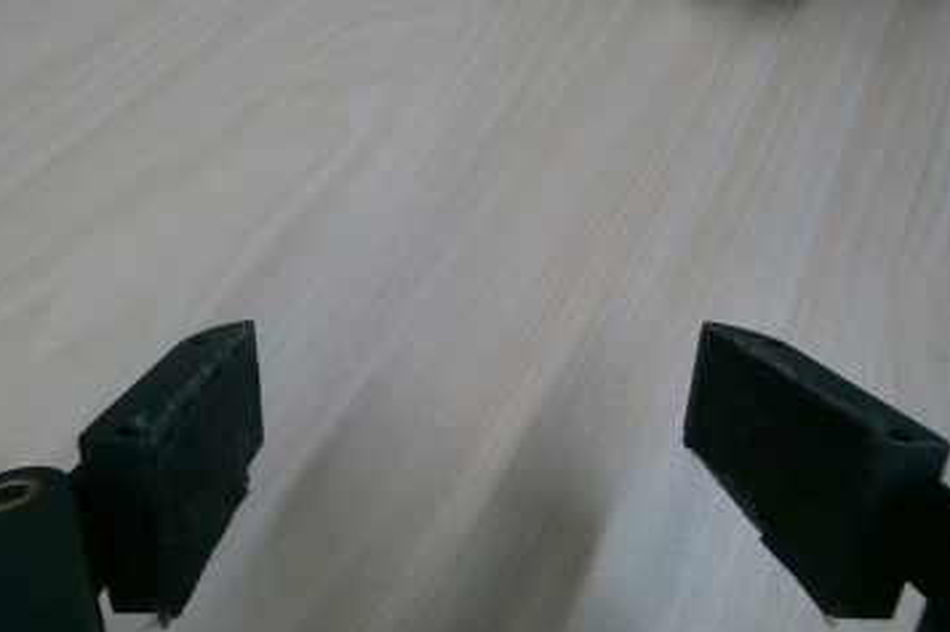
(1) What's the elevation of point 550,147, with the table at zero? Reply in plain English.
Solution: Point 550,147 is 0.0 in above the table.
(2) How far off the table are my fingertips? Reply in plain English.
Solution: The fingertips are 0.8 in off the table.
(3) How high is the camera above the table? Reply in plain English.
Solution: The camera is 4.9 in above the table.
